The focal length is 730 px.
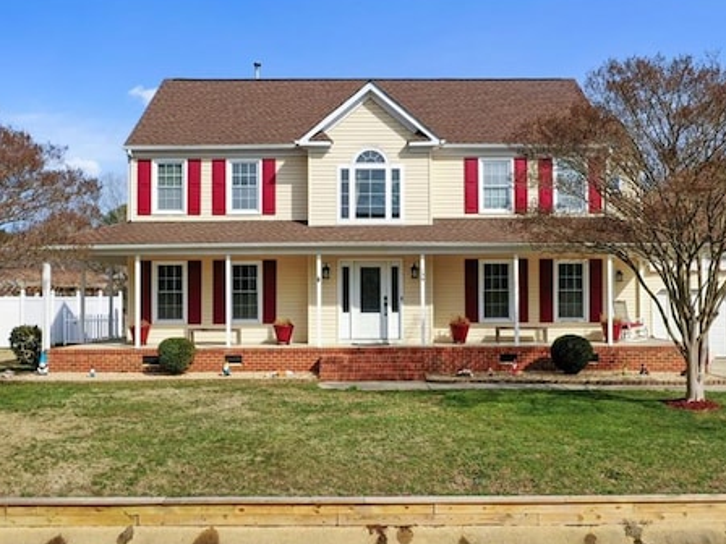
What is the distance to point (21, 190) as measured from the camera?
13.6 meters

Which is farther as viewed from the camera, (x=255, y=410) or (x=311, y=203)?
(x=311, y=203)

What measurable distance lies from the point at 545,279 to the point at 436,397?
287 inches

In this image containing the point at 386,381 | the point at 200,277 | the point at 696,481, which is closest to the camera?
the point at 696,481

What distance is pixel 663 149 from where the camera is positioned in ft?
38.9

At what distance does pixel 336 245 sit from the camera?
1757 centimetres

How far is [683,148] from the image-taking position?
460 inches

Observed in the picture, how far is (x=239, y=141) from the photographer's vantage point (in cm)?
2009

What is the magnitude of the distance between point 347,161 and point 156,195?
17.8 ft

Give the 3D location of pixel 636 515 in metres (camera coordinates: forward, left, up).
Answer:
(7.50, -2.82, -2.52)

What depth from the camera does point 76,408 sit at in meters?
12.4

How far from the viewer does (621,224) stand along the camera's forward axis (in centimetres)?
1251

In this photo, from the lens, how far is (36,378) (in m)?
16.6

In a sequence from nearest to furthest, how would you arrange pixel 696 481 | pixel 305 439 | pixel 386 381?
1. pixel 696 481
2. pixel 305 439
3. pixel 386 381

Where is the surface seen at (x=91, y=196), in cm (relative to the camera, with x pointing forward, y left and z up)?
(1507, 563, 156)

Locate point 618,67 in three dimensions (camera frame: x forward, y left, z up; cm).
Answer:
(1182, -413, 332)

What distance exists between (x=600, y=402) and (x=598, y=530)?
5.65 metres

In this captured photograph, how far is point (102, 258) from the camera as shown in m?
18.7

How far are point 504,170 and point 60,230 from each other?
37.9 ft

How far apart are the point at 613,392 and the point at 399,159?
835 cm

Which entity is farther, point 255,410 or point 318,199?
point 318,199

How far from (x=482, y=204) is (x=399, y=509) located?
531 inches

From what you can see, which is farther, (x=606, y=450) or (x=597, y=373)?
(x=597, y=373)
